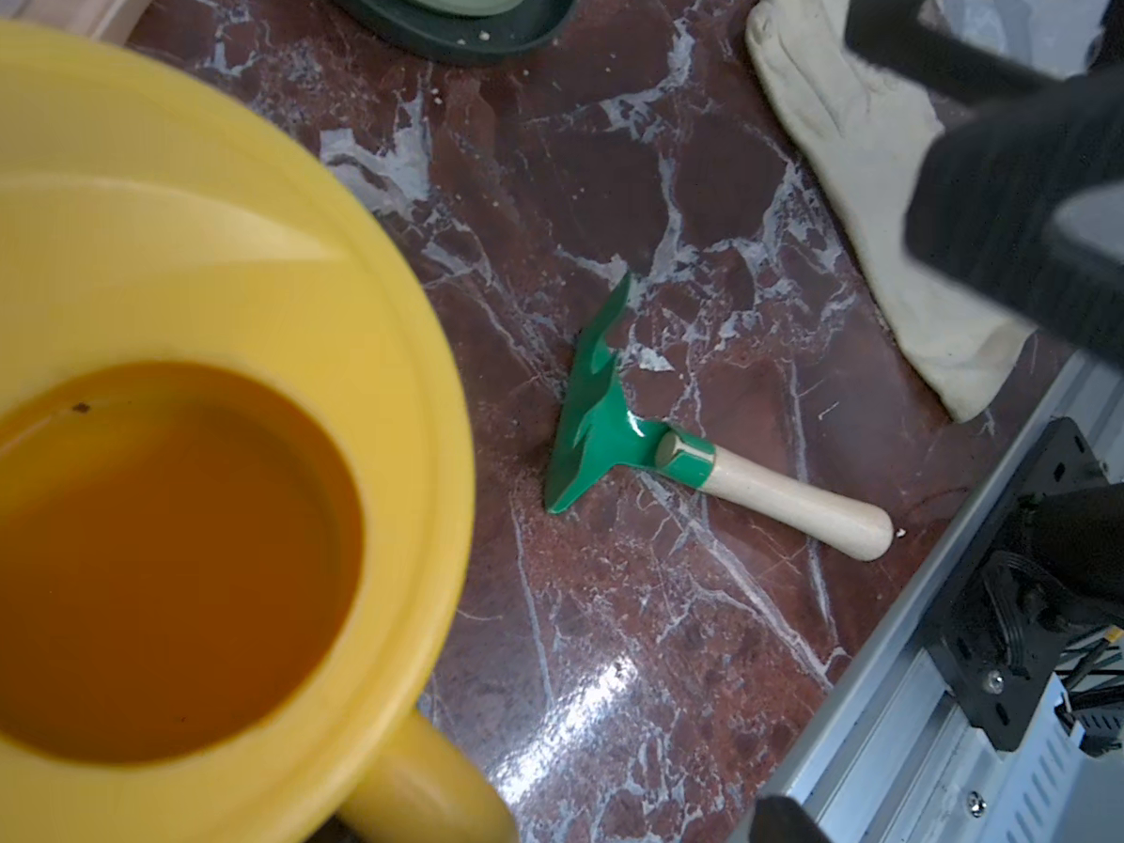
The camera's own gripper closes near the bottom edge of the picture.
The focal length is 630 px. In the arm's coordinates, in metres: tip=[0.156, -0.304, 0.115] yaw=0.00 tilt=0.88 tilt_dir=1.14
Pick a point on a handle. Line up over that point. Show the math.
Handle: pixel (851, 525)
Going straight down, the gripper lands at: (394, 761)
Offset right in the picture ~ 0.172 m
Offset up in the picture ~ 0.077 m
Picture right, in the arm's axes = (cos(yaw), sin(yaw)) = (cos(0.00), sin(0.00)) = (1.000, 0.000)
Picture up, in the arm's axes = (-sin(yaw), cos(yaw)) = (0.000, 1.000)
Move = offset right * picture right + offset up * picture up = 0.172 * (1.000, 0.000) + 0.077 * (0.000, 1.000) = (0.172, 0.077) m
New position = tip + move = (0.156, -0.304) + (0.172, 0.077) = (0.328, -0.227) m
Distance to move = sqrt(0.172**2 + 0.077**2) = 0.188 m
Already lined up (within 0.02 m)? 0.188 >= 0.02, so no
